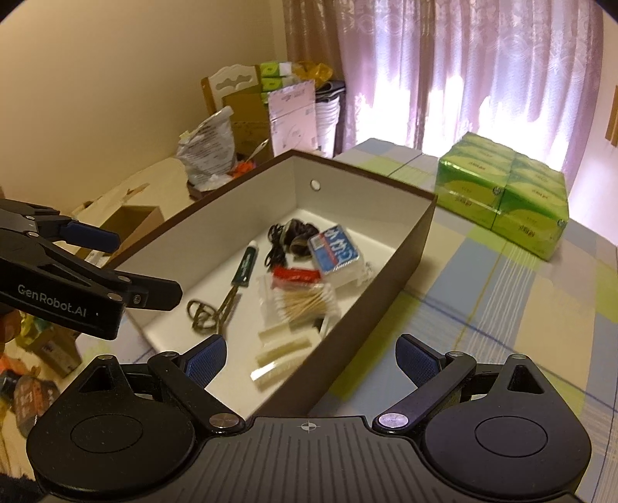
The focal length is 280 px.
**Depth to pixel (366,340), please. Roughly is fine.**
~12 inches

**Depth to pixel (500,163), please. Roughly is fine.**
~17 inches

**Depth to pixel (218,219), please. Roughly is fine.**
~15 inches

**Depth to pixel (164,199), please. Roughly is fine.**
~45 inches

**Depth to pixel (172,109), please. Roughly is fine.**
~52 inches

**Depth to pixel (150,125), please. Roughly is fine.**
~50 inches

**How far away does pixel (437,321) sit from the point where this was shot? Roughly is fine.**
~13 inches

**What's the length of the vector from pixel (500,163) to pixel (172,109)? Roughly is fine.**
~62 inches

